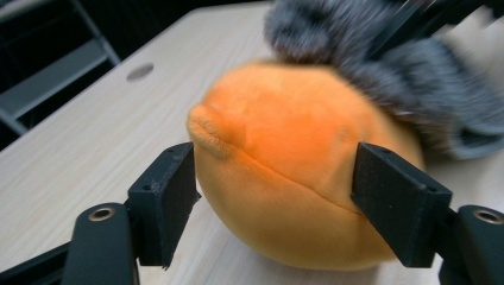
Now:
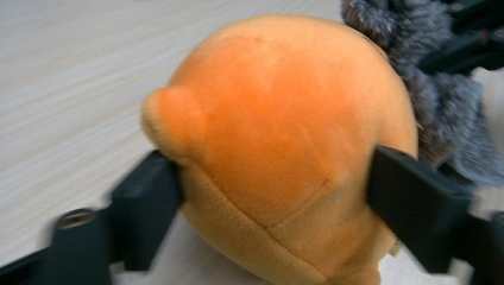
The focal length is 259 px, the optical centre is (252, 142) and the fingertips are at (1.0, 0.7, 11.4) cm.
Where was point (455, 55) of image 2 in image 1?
[404, 27]
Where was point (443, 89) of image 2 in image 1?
[397, 65]
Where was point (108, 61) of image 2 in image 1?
[134, 137]
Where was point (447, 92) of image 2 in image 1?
[402, 65]
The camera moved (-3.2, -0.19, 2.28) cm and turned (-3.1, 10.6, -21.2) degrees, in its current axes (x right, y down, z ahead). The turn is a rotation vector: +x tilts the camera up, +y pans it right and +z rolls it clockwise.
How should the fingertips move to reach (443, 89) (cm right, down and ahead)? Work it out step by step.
Match in image 1: (397, 65)
Lens distortion: small
Corrected for the turn = (397, 65) rotated by (3.1, -10.6, 21.2) degrees = (360, 103)
Parallax in x = 360 − 443 = -83 px
Pixels from centre = 360 − 252 = 108 px
Depth = (focal length × move right − pixels from centre × move ahead) ÷ parallax = (259 × (-3.2) − 108 × 2.28) ÷ (-83) = (-828.8 − 246.24) ÷ (-83) = -1075.04 ÷ (-83) = 13.0 cm
Right of the camera = (x − centre x) × depth ÷ focal length = (443 − 252) × 13.0 ÷ 259 = 9.6 cm
Down from the camera = (y − centre y) × depth ÷ focal length = (89 − 142) × 13.0 ÷ 259 = -2.7 cm
From the fingertips = (right, down, depth) − fingertips = (9.6, -2.7, 13.0) − (1.0, 0.7, 11.4) = (8.6, -3.4, 1.6) cm
If I closed now, would that point be between the fingertips? no
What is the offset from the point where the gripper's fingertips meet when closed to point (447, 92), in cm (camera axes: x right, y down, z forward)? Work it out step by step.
Match in image 1: (402, 65)
Lens distortion: small
Corrected for the turn = (402, 65) rotated by (3.1, -10.6, 21.2) degrees = (364, 104)
Parallax in x = 364 − 447 = -83 px
Pixels from centre = 364 − 252 = 112 px
Depth = (focal length × move right − pixels from centre × move ahead) ÷ parallax = (259 × (-3.2) − 112 × 2.28) ÷ (-83) = (-828.8 − 255.36) ÷ (-83) = -1084.16 ÷ (-83) = 13.1 cm
Right of the camera = (x − centre x) × depth ÷ focal length = (447 − 252) × 13.1 ÷ 259 = 9.9 cm
Down from the camera = (y − centre y) × depth ÷ focal length = (92 − 142) × 13.1 ÷ 259 = -2.5 cm
From the fingertips = (right, down, depth) − fingertips = (9.9, -2.5, 13.1) − (1.0, 0.7, 11.4) = (8.9, -3.2, 1.7) cm
If I closed now, would that point be between the fingertips? no
